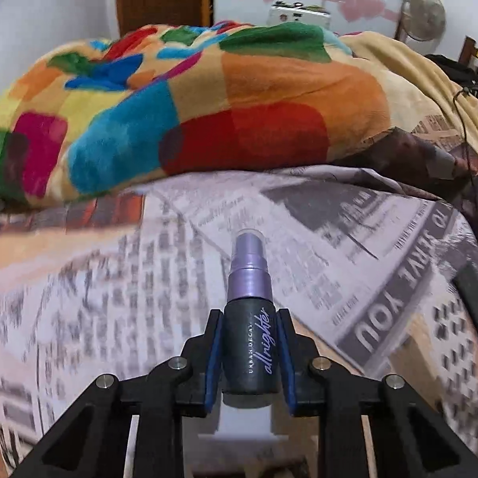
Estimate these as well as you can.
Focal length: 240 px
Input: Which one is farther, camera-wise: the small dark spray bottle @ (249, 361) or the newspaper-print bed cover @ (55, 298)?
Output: I think the newspaper-print bed cover.
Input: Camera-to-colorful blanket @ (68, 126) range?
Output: Its depth is about 23.8 cm.
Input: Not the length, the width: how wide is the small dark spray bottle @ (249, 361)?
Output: Close to 2.3 cm.
